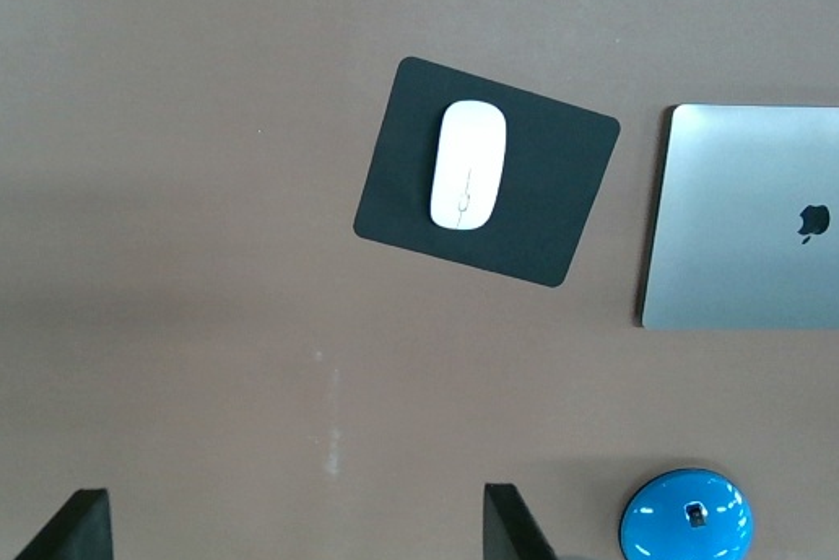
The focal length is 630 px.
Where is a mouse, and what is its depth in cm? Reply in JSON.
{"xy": [470, 153], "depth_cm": 53.8}
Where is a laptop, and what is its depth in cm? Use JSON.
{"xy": [752, 251], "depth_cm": 58.9}
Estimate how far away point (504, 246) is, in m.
0.584
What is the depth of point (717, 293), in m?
0.599
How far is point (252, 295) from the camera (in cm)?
58.4
